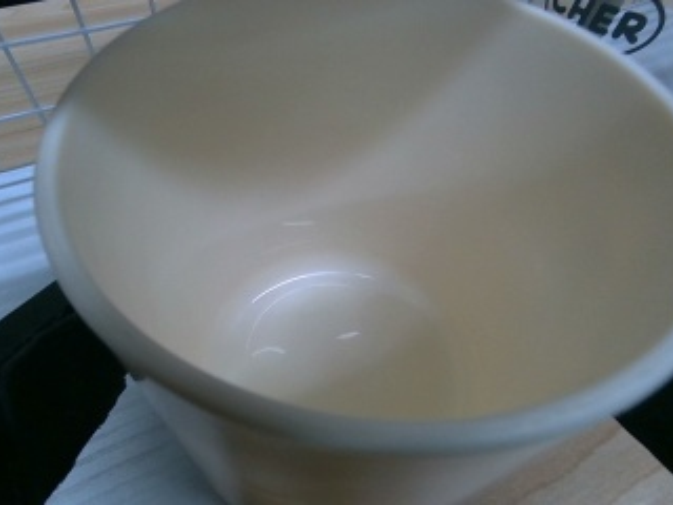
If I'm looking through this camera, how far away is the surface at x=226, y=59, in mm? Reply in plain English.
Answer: The surface at x=226, y=59 sits about 91 millimetres away.
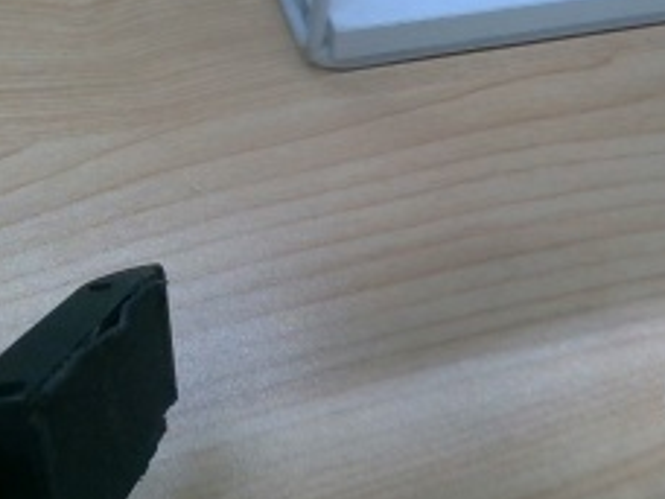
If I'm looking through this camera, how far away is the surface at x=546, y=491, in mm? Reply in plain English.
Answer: The surface at x=546, y=491 sits about 116 millimetres away.
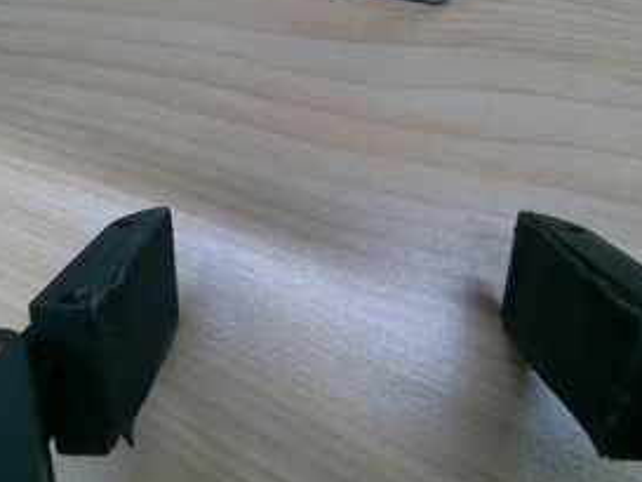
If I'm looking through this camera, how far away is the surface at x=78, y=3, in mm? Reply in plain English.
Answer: The surface at x=78, y=3 sits about 146 millimetres away.
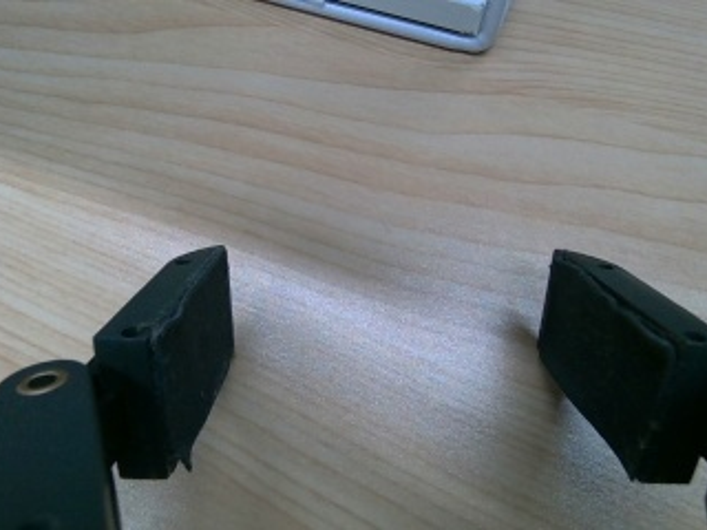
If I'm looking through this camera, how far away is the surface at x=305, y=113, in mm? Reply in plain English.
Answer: The surface at x=305, y=113 sits about 139 millimetres away.
